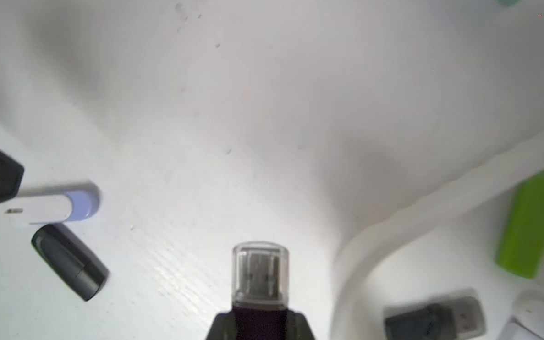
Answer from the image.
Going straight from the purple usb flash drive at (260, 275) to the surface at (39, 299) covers eighteen centimetres.
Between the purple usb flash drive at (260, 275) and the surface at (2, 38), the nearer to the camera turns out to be the purple usb flash drive at (260, 275).
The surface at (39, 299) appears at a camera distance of nineteen centimetres.
